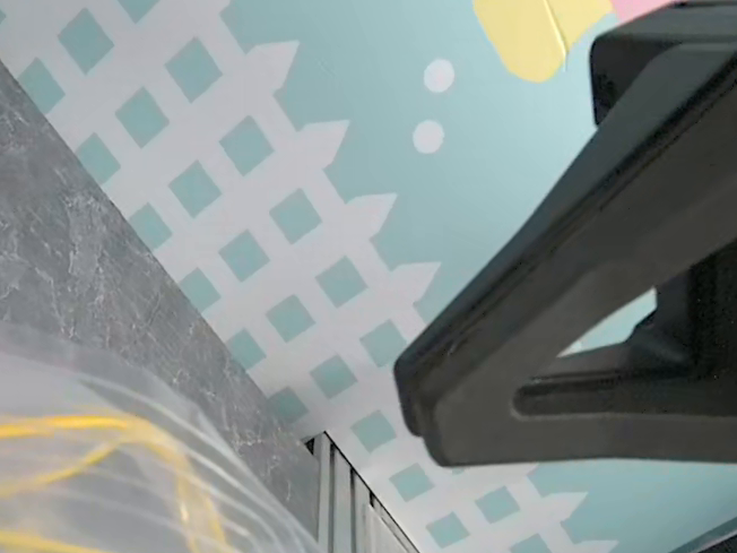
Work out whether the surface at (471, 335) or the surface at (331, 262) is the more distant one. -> The surface at (331, 262)
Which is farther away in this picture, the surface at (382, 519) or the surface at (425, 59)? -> The surface at (382, 519)
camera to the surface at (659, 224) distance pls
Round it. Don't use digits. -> Twelve centimetres
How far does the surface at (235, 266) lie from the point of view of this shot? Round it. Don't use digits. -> Sixty centimetres
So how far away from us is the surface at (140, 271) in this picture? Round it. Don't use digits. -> Fifty centimetres
